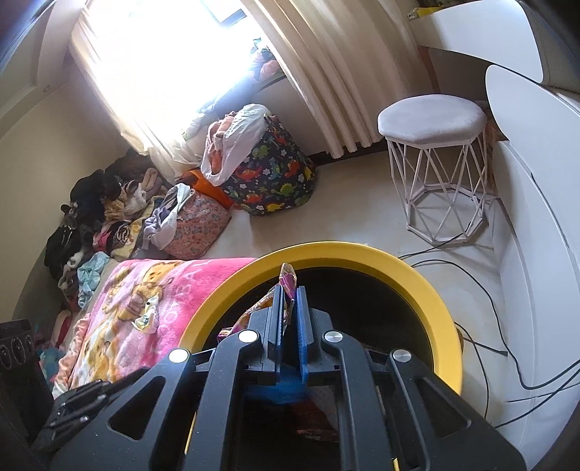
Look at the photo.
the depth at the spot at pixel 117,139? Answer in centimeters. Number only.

174.9

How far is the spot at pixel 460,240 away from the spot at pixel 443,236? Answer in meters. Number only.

0.072

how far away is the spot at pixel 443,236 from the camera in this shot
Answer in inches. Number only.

26.5

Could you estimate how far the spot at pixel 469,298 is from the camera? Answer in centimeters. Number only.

50.5

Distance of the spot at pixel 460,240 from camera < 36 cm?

No

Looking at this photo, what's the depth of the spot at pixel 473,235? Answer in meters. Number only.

0.608

